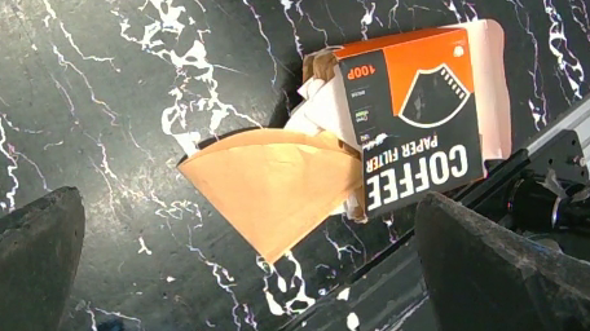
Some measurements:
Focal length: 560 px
I need to move sideways to line up with the brown paper coffee filter seen at (276, 185), and the move is 0.018 m right.
Measured along the approach axis, the fingertips are short of the brown paper coffee filter seen at (276, 185) by 0.166 m.
